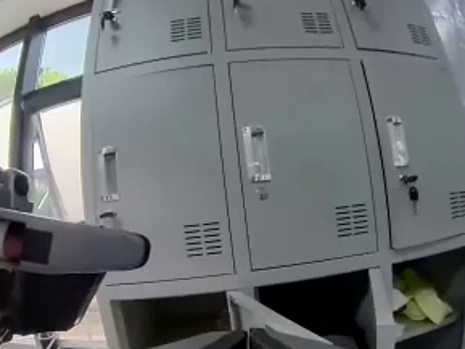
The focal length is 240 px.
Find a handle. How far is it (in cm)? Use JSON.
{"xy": [256, 153], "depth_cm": 45.3}
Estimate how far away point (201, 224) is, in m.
0.444
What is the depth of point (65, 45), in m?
1.175
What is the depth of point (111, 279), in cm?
43.1
